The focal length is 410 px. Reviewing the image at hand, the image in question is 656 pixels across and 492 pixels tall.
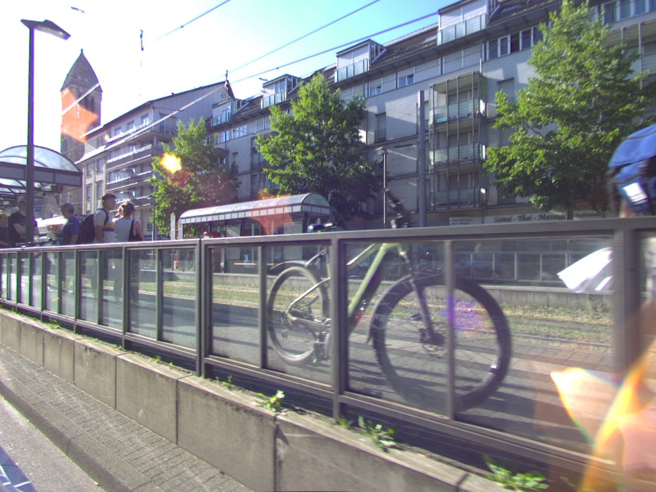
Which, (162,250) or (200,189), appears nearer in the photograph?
(162,250)

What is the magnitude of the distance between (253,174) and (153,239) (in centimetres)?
3944

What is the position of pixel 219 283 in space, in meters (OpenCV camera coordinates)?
(-4.51, 1.50, 16.79)

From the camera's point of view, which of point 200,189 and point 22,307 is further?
point 200,189

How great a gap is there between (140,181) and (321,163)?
28.1 m

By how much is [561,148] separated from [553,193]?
2223 mm

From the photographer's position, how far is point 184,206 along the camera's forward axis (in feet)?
120

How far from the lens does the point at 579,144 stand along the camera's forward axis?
17.7 metres

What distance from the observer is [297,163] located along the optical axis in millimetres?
31505

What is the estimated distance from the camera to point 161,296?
11011mm

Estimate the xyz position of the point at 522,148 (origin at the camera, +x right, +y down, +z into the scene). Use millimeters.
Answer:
(8984, -4387, 19224)

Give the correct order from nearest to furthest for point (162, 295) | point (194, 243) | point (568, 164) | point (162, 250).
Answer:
point (194, 243) < point (162, 250) < point (162, 295) < point (568, 164)

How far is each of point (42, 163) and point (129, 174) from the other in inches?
1794

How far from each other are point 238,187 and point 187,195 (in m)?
5.01

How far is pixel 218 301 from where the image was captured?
9.54 m

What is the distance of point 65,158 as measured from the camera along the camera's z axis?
9138 mm

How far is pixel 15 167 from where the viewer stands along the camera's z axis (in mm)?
8289

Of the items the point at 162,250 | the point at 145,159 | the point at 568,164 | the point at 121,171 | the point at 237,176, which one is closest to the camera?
the point at 162,250

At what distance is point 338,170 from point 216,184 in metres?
16.4

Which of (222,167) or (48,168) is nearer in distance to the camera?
(48,168)

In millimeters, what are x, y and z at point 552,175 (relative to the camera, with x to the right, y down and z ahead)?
(11853, -3637, 22035)

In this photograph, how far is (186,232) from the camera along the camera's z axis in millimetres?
3034

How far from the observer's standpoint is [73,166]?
30.0ft
